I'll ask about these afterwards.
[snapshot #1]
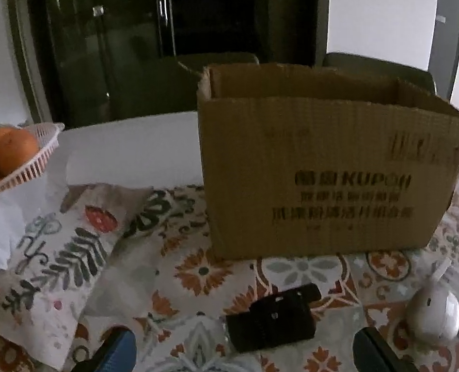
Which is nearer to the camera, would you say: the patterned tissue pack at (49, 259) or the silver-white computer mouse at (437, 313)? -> The silver-white computer mouse sits closer.
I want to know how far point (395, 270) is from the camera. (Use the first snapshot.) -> About 9.8 in from the camera.
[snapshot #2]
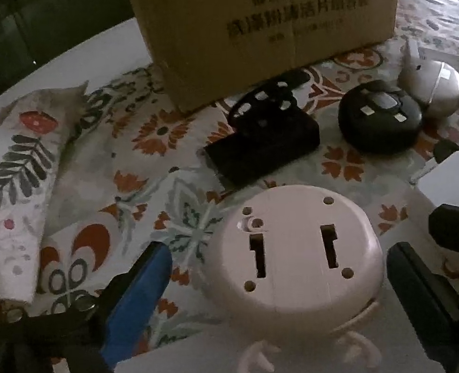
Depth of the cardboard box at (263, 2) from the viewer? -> Looks like 6.9 in.
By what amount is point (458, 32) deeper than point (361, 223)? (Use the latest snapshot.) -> 5.3 in.
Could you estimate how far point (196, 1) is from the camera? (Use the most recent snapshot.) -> Close to 6.3 in.
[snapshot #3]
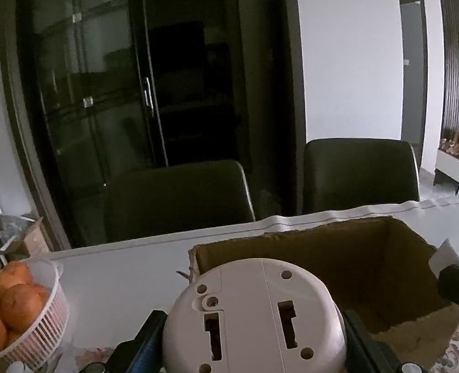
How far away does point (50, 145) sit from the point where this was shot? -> It's 54.6 in away.
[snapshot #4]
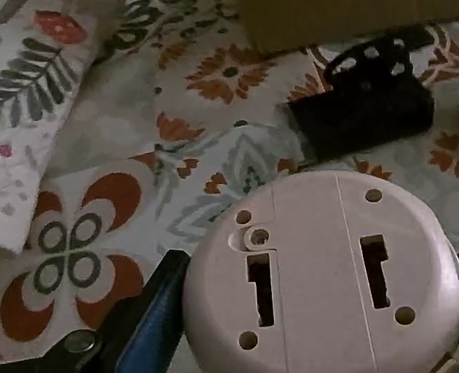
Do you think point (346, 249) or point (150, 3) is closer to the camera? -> Point (346, 249), by the look of it.
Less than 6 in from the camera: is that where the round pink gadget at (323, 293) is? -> yep
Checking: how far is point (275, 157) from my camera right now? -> I'd estimate 7.8 in.
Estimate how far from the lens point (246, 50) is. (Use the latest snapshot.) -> Maybe 10.1 in.
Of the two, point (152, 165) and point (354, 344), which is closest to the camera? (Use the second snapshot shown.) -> Point (354, 344), I think.
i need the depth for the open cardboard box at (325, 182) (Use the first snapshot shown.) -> I'd estimate 8.7 in.
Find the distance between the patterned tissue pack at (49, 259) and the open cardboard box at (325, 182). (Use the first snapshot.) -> Best guess: 9.0 in.
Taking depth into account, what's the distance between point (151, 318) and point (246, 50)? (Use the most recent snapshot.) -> It comes to 7.9 in.
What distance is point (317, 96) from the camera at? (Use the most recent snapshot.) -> Somewhere near 7.2 in.
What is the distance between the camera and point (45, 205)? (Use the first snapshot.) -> 9.5 in.
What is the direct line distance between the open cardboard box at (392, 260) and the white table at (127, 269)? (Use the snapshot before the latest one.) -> About 17.7 in.
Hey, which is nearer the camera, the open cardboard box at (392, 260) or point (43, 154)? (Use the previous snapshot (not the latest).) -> Going with the open cardboard box at (392, 260).
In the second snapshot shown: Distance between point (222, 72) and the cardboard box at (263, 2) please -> Just about 2.4 in.
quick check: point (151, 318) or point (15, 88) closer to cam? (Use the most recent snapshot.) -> Point (151, 318) sits closer.
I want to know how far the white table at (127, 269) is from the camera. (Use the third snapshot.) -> Around 19.5 in.
